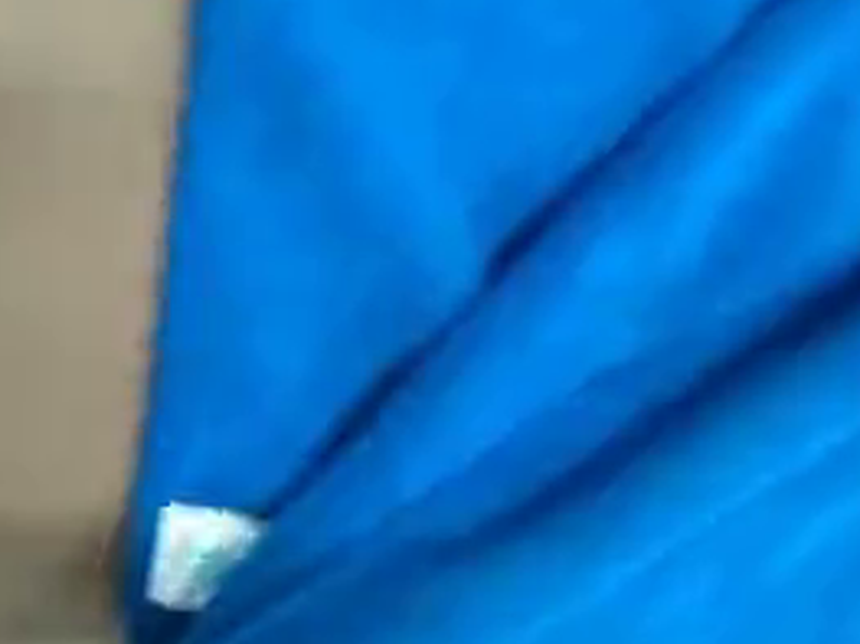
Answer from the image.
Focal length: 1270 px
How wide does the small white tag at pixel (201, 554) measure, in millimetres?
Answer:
19
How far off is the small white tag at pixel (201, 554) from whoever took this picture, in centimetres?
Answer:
26.7
